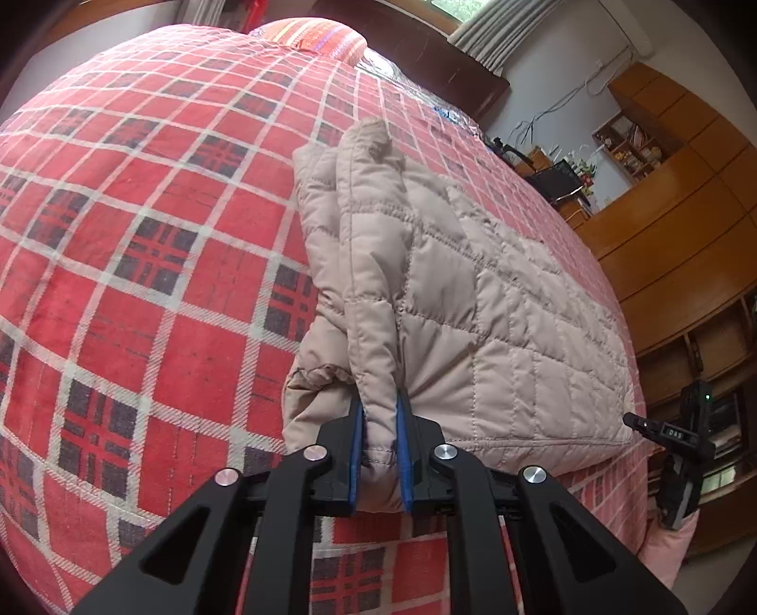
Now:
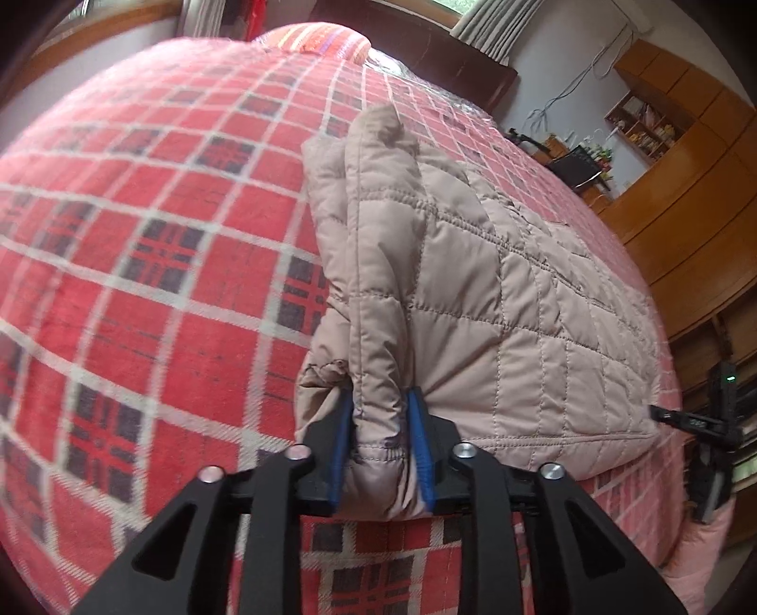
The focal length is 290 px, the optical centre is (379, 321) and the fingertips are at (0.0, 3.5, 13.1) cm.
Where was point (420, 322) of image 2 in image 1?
[409, 325]
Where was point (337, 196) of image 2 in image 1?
[327, 208]
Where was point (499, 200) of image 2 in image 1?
[476, 217]
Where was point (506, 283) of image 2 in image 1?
[480, 296]
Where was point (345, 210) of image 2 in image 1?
[336, 222]
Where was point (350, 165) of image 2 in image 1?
[342, 178]
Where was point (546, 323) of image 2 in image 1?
[515, 335]
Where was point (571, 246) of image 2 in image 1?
[542, 263]
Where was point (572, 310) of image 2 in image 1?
[539, 324]
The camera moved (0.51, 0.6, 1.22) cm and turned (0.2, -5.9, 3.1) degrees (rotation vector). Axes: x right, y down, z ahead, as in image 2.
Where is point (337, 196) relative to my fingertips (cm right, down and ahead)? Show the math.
In image 1: (327, 208)
Lens distortion: too large to triangulate
Depth by eye ≈ 14.9 cm
Right of the camera ≈ -2.3 cm
Down from the camera ≈ -6.9 cm
From the fingertips = (right, down, depth) - fingertips = (-2.3, -6.9, 14.9) - (0.0, 3.5, 13.1) = (-2.3, -10.4, 1.8) cm
Between the fingers? no
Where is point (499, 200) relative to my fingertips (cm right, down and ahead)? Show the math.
In image 1: (476, 217)
Lens distortion: too large to triangulate
Depth by eye ≈ 20.1 cm
Right of the camera ≈ 9.5 cm
Down from the camera ≈ -9.6 cm
From the fingertips = (right, down, depth) - fingertips = (9.5, -9.6, 20.1) - (0.0, 3.5, 13.1) = (9.5, -13.1, 7.0) cm
Between the fingers? no
